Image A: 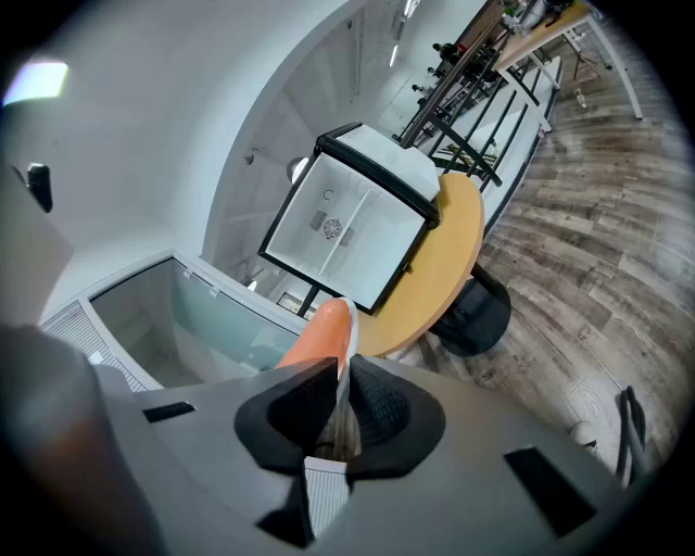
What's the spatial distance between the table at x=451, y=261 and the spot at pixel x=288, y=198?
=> 20.2 in.
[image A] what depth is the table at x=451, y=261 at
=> 15.3 in.
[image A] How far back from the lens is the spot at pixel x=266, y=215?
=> 119.5 in.
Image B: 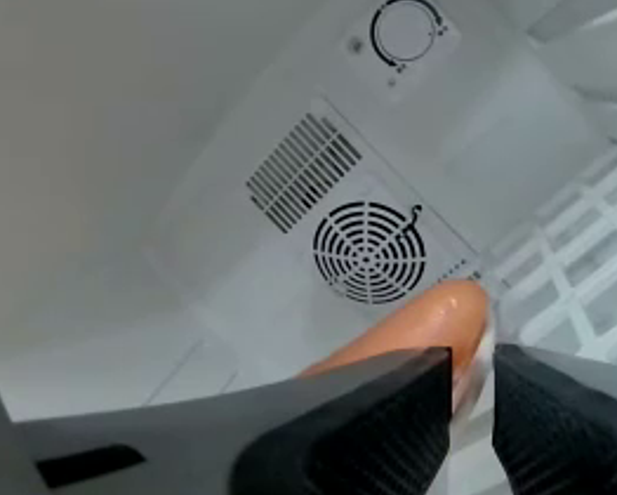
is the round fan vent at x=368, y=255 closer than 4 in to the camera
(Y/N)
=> N.
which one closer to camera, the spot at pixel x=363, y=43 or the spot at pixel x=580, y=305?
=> The spot at pixel x=580, y=305.
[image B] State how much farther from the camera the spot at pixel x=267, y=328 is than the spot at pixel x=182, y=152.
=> 2.8 in.
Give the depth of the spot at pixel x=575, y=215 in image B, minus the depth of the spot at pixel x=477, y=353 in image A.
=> -24.2 in.
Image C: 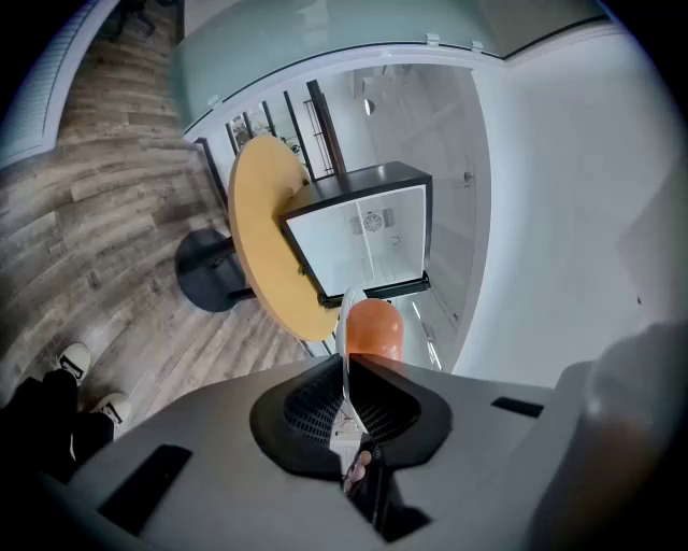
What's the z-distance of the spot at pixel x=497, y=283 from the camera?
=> 55.4 in.
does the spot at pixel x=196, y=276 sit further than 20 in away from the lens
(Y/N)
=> Y.
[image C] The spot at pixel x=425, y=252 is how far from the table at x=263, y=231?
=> 21.1 in.
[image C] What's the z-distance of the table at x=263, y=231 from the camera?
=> 16.3 in.
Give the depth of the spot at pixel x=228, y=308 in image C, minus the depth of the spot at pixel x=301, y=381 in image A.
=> 35.5 in.
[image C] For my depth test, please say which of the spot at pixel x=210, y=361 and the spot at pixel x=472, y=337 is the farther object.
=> The spot at pixel x=472, y=337.
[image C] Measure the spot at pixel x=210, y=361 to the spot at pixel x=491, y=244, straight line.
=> 92.5 in.
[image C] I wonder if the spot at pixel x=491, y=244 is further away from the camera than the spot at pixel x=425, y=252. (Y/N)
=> Y.
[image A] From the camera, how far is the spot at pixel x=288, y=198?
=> 18.8 in.
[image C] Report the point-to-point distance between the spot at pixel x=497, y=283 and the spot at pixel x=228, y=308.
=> 99.5 in.
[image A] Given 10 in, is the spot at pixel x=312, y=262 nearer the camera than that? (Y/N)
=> N.
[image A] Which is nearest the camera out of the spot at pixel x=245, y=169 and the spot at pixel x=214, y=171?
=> The spot at pixel x=214, y=171.
